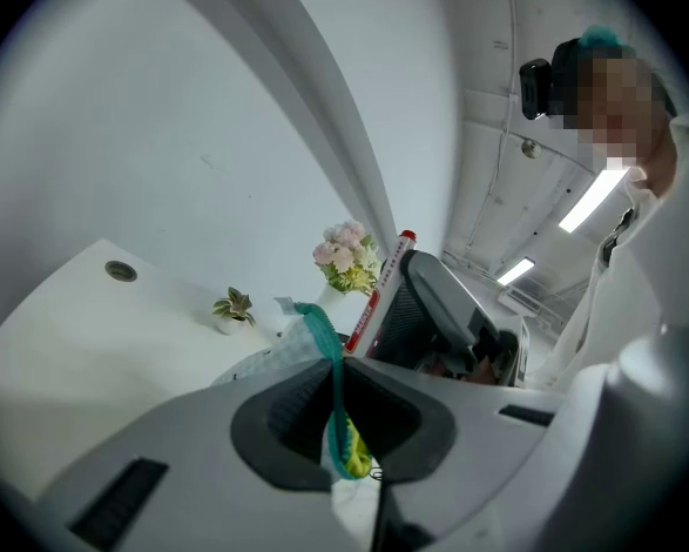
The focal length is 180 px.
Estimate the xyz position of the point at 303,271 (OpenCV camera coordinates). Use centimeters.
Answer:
(-20.9, -2.1, 88.5)

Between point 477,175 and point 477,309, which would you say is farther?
point 477,175

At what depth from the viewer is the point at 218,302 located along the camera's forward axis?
287 millimetres

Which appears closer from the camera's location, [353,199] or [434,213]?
[353,199]

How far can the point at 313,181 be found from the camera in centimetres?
65.3

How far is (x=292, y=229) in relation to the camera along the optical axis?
0.702 meters

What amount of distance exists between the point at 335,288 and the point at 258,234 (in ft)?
1.258

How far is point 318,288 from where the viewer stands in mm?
1058

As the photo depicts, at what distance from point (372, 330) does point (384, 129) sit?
77.8 cm

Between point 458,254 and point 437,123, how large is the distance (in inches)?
151.39

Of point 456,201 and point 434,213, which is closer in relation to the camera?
point 434,213

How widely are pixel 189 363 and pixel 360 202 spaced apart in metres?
0.983

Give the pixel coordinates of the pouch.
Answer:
(277, 350)

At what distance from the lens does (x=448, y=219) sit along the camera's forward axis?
110.41 inches

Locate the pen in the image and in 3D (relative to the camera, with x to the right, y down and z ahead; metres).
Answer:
(382, 294), at (0.026, 0.013, 0.122)

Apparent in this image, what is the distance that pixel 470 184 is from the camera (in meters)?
2.156

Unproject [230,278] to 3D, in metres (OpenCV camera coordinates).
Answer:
(-0.420, 0.011, 0.583)

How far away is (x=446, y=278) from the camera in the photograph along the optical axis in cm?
11.4

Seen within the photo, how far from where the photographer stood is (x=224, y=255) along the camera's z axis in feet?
1.730
